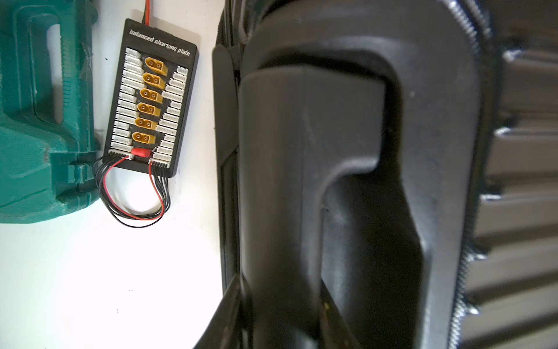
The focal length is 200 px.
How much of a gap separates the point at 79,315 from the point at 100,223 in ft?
0.36

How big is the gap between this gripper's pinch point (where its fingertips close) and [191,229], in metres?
0.19

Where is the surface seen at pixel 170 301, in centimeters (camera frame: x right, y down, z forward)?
(-14.1, 15.7, 25.5)

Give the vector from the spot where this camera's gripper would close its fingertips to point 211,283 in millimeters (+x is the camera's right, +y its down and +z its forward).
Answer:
(-90, 90, 170)

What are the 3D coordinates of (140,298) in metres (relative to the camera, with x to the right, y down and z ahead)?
(-0.174, 0.148, 0.245)

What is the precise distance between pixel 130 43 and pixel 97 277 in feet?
0.81

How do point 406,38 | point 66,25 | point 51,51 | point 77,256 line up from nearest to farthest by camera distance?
1. point 406,38
2. point 66,25
3. point 51,51
4. point 77,256

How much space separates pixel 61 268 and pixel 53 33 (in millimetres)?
230

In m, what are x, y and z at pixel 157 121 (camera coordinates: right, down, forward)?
(-0.132, -0.053, 0.213)

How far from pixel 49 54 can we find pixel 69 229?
0.552ft

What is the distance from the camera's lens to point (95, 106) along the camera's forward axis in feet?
0.67

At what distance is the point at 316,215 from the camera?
0.06 metres

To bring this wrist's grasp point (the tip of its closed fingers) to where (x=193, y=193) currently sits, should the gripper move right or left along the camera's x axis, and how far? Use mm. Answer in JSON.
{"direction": "left", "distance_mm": 105}

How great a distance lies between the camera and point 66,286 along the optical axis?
0.22 meters

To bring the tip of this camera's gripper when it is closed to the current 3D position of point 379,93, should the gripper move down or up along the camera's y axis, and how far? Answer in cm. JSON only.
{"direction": "up", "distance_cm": 7.4}

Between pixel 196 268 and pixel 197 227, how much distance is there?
5.4cm

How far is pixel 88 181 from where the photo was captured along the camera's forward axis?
19.6cm

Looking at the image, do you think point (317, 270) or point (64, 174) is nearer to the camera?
point (317, 270)

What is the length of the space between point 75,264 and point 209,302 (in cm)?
16.1

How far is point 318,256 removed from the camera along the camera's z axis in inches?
2.58

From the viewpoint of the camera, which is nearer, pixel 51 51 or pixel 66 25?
pixel 66 25

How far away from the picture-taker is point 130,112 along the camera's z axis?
0.20 metres

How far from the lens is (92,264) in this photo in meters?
0.23

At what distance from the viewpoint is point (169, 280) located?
0.25 m

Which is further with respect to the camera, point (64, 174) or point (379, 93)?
point (64, 174)

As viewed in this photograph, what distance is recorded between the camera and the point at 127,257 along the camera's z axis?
0.23 metres

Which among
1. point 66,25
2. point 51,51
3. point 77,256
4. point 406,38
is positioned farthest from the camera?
point 77,256
